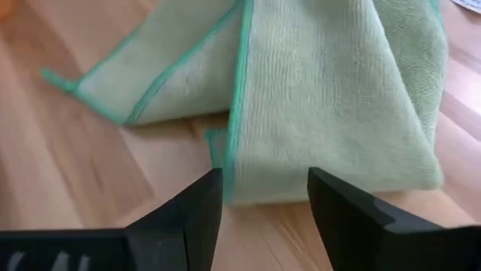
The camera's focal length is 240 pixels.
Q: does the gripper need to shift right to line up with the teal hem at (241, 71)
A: no
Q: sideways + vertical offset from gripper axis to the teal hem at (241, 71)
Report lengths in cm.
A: 1.2 to the left, 4.2 up
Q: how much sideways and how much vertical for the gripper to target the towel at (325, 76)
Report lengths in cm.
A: 3.3 to the right, 4.0 up
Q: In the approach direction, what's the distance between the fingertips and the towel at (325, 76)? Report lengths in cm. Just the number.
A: 4.0
